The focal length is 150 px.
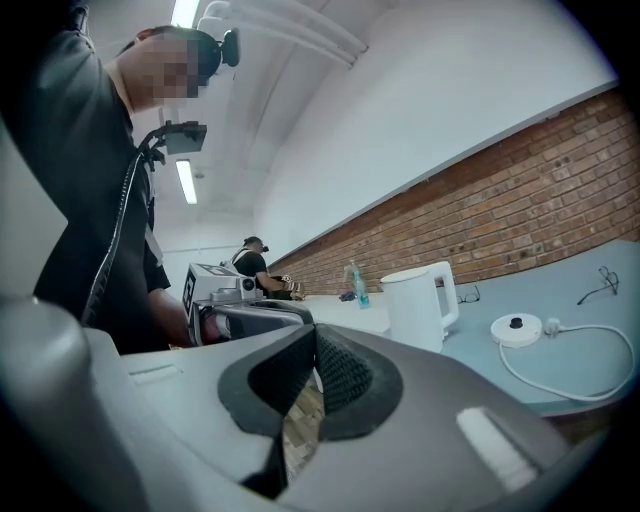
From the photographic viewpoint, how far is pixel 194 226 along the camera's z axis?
3056 millimetres

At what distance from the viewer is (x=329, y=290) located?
5.642ft

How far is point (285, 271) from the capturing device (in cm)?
280.7

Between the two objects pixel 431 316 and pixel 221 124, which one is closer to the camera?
pixel 431 316

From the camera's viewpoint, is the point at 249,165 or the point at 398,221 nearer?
the point at 398,221

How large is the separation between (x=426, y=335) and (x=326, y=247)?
1449mm

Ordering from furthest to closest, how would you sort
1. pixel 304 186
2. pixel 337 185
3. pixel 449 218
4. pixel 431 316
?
1. pixel 304 186
2. pixel 337 185
3. pixel 449 218
4. pixel 431 316

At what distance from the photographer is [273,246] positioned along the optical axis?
2765 mm

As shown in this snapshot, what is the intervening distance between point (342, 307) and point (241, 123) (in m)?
2.49

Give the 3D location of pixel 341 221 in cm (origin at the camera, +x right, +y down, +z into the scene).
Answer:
(19.7, -25.8, 130.0)

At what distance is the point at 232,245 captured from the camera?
3.49 metres

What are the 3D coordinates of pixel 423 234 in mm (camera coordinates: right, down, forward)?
(667, -104, 849)

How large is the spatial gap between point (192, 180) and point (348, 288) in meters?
2.84

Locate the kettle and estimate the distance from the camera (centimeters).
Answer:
(421, 306), 30.3 centimeters

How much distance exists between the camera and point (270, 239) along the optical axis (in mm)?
2865

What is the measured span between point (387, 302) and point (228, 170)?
3.11 m

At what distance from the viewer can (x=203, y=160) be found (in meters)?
1.89

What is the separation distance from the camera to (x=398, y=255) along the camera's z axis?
1.01m
